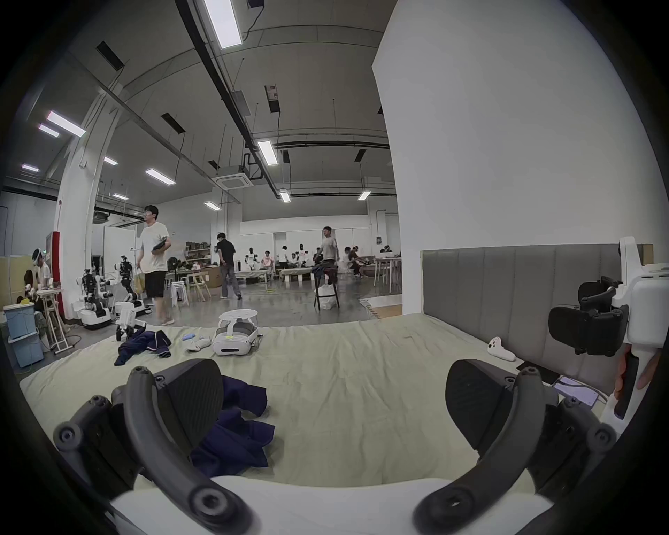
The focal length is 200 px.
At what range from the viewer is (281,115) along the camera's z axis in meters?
4.607

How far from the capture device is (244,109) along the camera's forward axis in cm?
398.6

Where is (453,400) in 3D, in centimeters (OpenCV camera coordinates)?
(5.8, 6.5, 7.2)

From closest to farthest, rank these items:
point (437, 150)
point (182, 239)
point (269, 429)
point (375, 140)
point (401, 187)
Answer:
point (269, 429) < point (437, 150) < point (401, 187) < point (375, 140) < point (182, 239)

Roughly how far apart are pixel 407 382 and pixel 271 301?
4141 mm

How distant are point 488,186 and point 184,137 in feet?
25.091

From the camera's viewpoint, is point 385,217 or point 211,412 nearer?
point 211,412

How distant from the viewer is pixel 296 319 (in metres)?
2.892

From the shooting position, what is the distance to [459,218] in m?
0.846

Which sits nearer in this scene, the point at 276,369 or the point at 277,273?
the point at 276,369

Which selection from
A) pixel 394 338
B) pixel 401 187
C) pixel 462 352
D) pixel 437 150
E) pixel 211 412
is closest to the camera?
pixel 211 412

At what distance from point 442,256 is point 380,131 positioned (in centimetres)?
628.5

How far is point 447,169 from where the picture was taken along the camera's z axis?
0.873m

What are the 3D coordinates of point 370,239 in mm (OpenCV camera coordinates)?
(1397, -1118, 7658)

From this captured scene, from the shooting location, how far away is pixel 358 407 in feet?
1.329

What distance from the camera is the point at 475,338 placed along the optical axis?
26.40 inches

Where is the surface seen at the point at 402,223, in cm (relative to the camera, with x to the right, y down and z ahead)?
(55.2, -36.3, 153.4)

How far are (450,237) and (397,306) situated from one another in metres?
2.255

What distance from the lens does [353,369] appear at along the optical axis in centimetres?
58.9

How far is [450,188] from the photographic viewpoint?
0.878 meters

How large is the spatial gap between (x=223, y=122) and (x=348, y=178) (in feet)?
18.526

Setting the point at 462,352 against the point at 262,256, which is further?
the point at 262,256

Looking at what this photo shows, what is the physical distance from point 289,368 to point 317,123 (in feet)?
21.269
